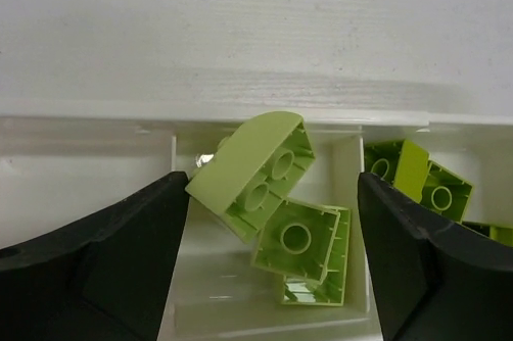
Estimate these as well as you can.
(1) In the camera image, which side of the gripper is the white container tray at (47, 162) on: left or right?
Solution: Left.
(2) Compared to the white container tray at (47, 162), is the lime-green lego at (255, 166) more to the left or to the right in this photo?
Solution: Right.
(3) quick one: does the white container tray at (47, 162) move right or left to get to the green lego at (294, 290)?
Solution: Right.
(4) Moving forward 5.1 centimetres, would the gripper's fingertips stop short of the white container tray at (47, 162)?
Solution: No.
